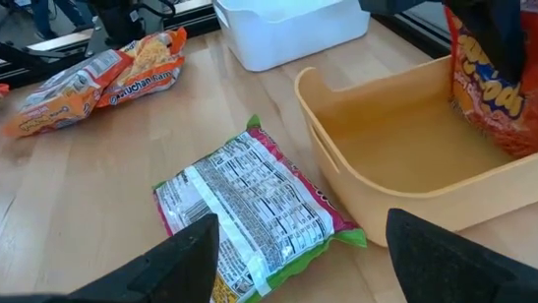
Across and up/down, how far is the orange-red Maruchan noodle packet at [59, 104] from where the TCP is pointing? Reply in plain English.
Adjust 24 centimetres left and 1 centimetre up.

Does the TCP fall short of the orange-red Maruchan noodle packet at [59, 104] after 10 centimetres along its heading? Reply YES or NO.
YES

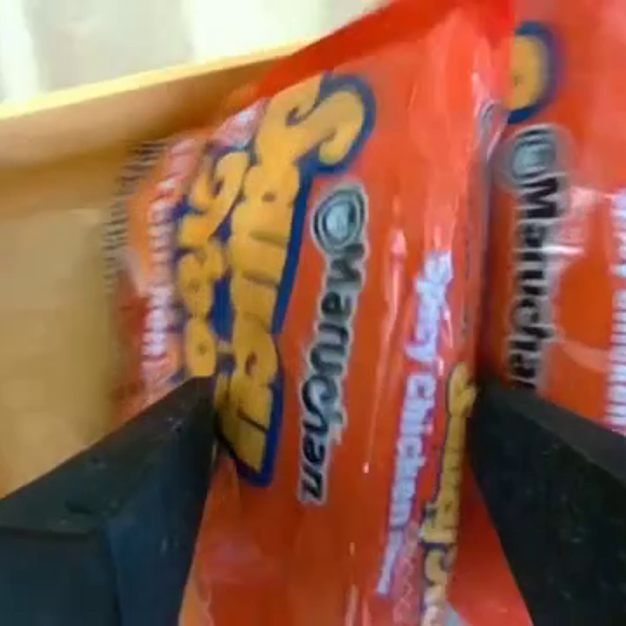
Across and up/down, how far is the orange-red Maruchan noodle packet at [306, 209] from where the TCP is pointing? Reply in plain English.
Adjust 1 centimetre left and 4 centimetres up.

